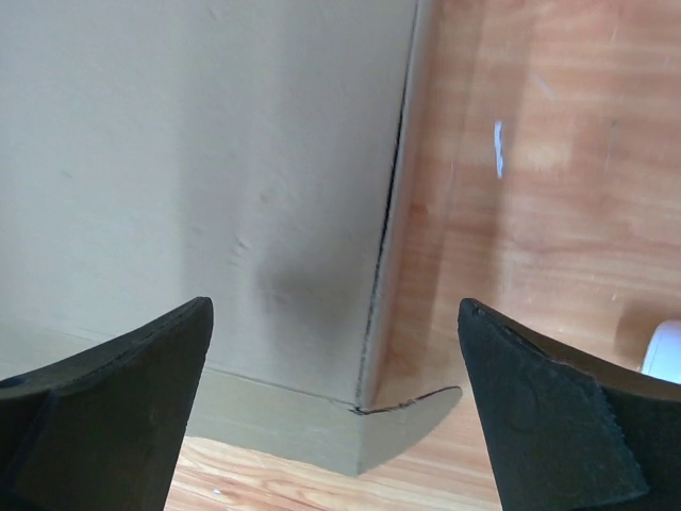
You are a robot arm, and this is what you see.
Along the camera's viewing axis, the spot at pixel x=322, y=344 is 6.8 inches out.
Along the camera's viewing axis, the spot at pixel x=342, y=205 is 6.4 inches out.
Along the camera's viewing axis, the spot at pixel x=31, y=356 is 8.3 inches out.
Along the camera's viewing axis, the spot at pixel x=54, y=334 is 8.1 inches out.
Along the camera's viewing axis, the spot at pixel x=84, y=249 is 7.7 inches out.
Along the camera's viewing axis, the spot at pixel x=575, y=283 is 8.0 inches out.
